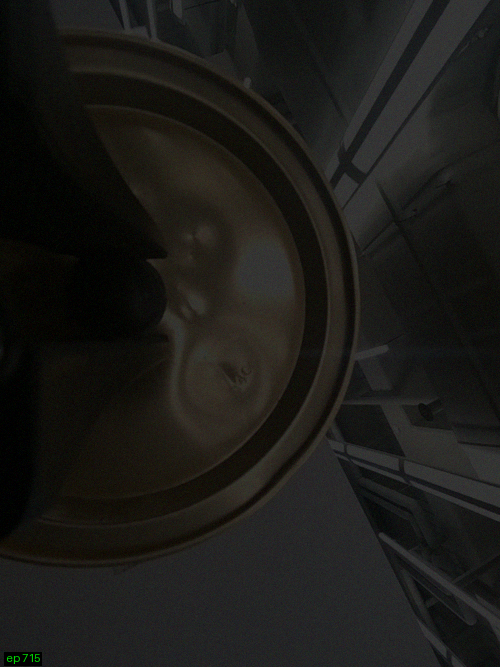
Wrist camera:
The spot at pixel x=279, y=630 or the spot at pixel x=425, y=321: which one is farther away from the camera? spot at pixel x=425, y=321
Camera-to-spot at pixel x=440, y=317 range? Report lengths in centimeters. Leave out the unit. 201
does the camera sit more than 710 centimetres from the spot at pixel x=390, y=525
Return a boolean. False
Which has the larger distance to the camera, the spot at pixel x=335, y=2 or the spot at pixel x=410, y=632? spot at pixel x=335, y=2
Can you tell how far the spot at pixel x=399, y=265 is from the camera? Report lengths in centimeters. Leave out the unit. 214
